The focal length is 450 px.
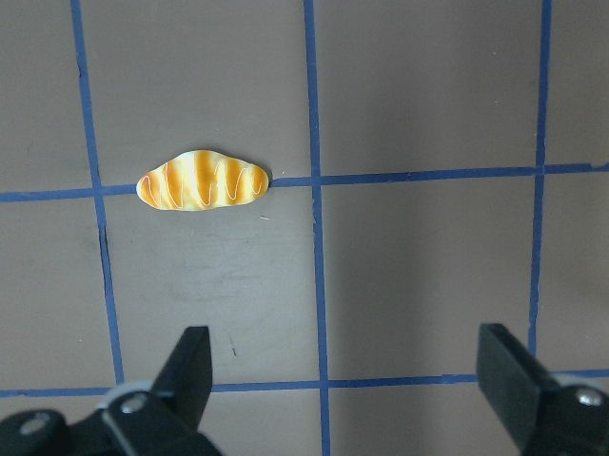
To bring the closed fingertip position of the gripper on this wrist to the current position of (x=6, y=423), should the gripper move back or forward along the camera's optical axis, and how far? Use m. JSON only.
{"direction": "back", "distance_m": 0.066}

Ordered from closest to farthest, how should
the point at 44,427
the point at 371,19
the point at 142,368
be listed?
the point at 44,427 < the point at 371,19 < the point at 142,368

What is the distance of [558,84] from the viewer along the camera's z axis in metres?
0.463

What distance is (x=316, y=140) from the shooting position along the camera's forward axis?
47.7 cm

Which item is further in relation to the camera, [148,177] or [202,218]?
[202,218]

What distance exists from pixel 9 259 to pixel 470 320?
1.739 feet

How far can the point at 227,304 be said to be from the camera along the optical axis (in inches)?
20.10

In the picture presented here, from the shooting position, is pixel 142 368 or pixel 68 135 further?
pixel 142 368

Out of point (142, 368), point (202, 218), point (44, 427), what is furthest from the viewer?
point (142, 368)

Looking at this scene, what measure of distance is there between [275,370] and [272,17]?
0.390m

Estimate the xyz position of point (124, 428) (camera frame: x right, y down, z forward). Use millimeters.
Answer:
(-38, 41, 91)

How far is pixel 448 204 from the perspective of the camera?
487 millimetres

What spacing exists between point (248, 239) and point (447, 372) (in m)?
0.278

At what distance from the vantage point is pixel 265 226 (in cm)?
49.4

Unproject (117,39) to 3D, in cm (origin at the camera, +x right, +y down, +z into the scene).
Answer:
(-20.3, -19.5, 46.3)

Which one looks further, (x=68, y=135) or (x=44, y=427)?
(x=68, y=135)

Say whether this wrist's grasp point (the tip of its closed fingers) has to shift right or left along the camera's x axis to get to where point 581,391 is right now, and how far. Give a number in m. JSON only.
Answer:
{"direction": "right", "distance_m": 0.051}

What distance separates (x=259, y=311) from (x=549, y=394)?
42.5 centimetres

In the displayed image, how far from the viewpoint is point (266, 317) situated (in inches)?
20.17

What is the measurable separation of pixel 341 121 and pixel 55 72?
1.006ft

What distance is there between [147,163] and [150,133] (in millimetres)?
33

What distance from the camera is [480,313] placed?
19.98 inches

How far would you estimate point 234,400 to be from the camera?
0.531 meters

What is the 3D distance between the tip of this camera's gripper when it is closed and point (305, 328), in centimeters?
36.4

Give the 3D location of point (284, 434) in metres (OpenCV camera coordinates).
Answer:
(-0.034, 0.252, 0.537)

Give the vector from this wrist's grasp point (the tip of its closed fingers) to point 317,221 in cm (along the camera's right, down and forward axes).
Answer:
(-0.6, -4.4, 33.3)

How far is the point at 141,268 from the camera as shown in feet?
1.656
